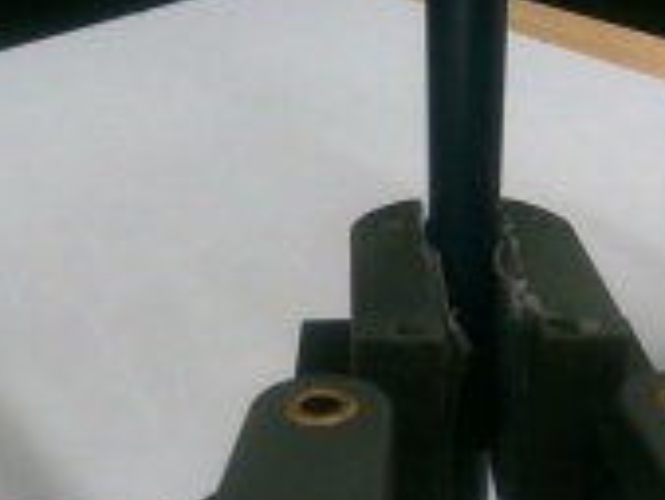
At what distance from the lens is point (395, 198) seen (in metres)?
0.326

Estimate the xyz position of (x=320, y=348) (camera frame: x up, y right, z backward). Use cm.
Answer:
(-1.1, -0.1, -9.1)

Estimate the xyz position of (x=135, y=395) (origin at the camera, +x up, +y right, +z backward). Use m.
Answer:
(-0.041, -0.055, -0.243)

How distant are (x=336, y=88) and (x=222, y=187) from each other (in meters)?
0.102

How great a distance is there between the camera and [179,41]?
18.79 inches

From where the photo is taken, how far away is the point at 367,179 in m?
0.342

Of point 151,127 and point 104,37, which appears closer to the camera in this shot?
point 151,127

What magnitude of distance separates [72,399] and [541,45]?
311mm

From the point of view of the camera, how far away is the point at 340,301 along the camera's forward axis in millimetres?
275

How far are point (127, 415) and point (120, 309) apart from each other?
1.96 inches

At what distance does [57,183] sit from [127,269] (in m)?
0.074

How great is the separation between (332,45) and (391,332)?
1.307 ft

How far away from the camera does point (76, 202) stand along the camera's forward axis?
337 millimetres

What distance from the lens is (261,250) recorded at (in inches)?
11.90

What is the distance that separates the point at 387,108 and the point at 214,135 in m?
0.079

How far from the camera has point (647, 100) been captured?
1.273 ft

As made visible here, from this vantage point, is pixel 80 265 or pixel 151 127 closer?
pixel 80 265

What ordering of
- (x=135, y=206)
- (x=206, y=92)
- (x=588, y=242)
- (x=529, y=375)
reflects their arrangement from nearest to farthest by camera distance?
1. (x=529, y=375)
2. (x=588, y=242)
3. (x=135, y=206)
4. (x=206, y=92)

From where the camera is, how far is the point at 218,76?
17.08 inches

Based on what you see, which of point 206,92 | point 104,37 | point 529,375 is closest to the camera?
point 529,375

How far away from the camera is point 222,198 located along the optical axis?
0.333 m

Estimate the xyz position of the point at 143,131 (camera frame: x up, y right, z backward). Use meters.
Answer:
(0.051, -0.082, -0.386)

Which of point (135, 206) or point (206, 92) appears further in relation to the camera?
point (206, 92)
